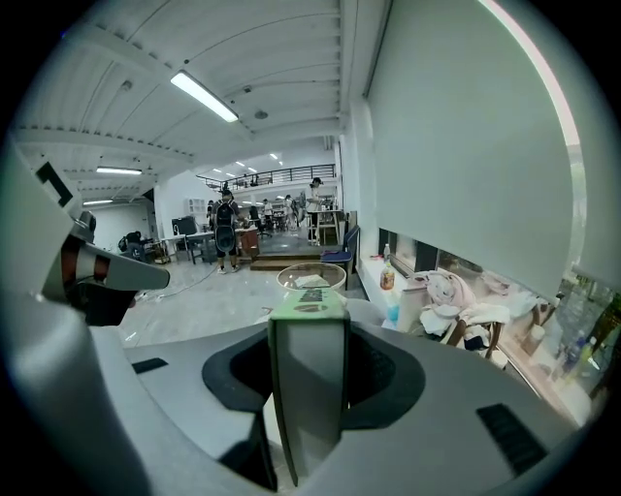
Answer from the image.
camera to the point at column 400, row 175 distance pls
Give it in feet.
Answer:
Estimated at 3.3 feet.
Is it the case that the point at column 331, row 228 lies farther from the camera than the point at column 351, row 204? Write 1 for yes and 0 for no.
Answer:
1
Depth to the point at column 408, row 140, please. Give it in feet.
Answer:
The camera is 2.6 feet from the point at column 408, row 140.
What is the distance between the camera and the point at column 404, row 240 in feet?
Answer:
Depth: 5.2 feet.
